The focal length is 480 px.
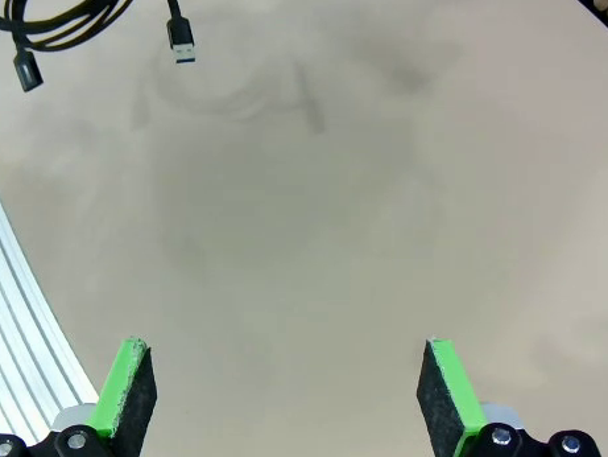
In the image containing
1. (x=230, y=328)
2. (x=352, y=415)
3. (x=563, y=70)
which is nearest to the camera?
(x=352, y=415)

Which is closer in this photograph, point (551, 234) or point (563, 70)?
point (551, 234)

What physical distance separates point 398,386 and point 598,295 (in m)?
0.18

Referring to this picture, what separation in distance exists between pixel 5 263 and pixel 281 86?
45.0 centimetres

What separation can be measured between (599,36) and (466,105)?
0.18 metres

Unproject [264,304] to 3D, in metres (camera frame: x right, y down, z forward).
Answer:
(-0.030, 0.059, 0.368)

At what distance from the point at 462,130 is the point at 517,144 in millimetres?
50

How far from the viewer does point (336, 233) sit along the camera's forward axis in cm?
37.6

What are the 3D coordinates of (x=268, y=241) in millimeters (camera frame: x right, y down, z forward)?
(-28, 10, 380)

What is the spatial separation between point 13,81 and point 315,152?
36.4cm

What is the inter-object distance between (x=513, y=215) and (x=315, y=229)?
0.532 ft

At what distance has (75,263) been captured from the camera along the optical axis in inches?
15.53

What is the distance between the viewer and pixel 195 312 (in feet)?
1.22

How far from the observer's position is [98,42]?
456 mm

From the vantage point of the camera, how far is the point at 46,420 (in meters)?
0.50

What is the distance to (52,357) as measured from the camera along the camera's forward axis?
0.52 metres

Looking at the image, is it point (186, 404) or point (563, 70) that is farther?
point (563, 70)

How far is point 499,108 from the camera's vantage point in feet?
1.27

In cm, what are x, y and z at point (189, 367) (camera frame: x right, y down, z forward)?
(-9.0, 11.1, 36.1)

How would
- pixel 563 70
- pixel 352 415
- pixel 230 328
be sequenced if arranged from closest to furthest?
pixel 352 415, pixel 230 328, pixel 563 70

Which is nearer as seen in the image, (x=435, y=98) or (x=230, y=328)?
(x=230, y=328)

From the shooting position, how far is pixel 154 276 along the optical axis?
1.257 ft

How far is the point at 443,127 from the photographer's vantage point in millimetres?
388
